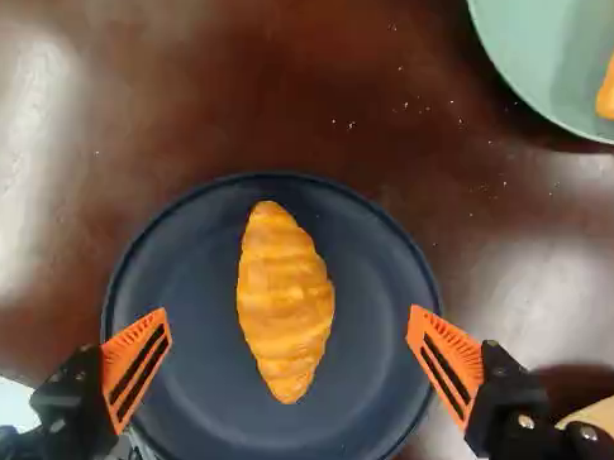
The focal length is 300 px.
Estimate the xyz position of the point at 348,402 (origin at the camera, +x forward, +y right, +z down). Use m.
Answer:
(0.232, 0.033, 0.137)

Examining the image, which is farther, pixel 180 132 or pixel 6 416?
pixel 6 416

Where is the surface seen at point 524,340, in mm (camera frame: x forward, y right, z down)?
(247, 175, 89)

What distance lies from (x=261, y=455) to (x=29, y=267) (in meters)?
0.239

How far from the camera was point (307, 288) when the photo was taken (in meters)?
0.183

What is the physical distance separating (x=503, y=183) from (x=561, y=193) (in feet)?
0.152

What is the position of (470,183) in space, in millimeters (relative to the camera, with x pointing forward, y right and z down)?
(238, 121, -34)

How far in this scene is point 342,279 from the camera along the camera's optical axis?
0.750ft

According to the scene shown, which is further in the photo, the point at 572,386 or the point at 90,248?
the point at 572,386

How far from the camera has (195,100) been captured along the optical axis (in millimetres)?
224

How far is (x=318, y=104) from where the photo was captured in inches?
9.01

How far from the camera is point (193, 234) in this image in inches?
8.51

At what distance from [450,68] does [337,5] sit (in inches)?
3.61

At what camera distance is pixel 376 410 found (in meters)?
0.231

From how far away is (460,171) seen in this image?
23.7 cm

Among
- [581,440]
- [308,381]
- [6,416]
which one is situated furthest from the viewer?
[6,416]

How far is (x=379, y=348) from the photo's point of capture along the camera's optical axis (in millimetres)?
232

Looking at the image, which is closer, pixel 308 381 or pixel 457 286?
pixel 308 381

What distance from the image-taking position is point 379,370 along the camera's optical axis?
0.762 ft

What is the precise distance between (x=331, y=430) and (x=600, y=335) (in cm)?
23.2

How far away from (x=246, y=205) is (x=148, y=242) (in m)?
0.076

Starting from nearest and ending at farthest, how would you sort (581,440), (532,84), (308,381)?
(581,440) → (308,381) → (532,84)

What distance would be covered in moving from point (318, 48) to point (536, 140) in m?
0.174
